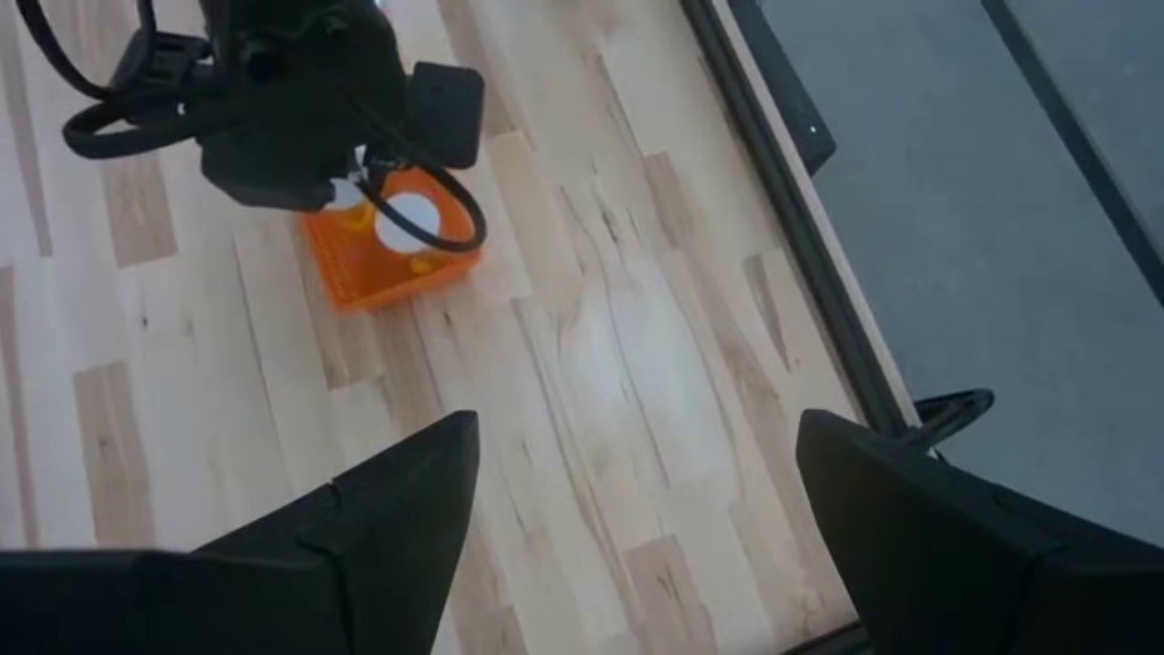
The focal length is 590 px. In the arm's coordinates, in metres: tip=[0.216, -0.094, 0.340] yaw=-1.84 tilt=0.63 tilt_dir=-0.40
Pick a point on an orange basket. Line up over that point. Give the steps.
Orange basket: at (373, 275)
Spot straight below the gripper: (554, 478)
Gap right in the image ≈ -0.147 m
Gap up in the image ≈ 0.157 m
Image right, in the arm's axes = (cos(yaw), sin(yaw)) = (cos(-1.84), sin(-1.84)) = (-0.266, -0.964)
Image up, in the arm's axes = (-sin(yaw), cos(yaw)) = (0.964, -0.266)
Move = gap right × image right + gap up × image up = -0.147 × (-0.266, -0.964) + 0.157 × (0.964, -0.266) = (0.190, 0.100) m
Goal = tip + move = (0.216, -0.094) + (0.190, 0.100) = (0.406, 0.006) m
Length of the move = √(0.190² + 0.100²) = 0.215 m
Lined up to begin with (within 0.02 m)? 0.215 ≥ 0.02, so no
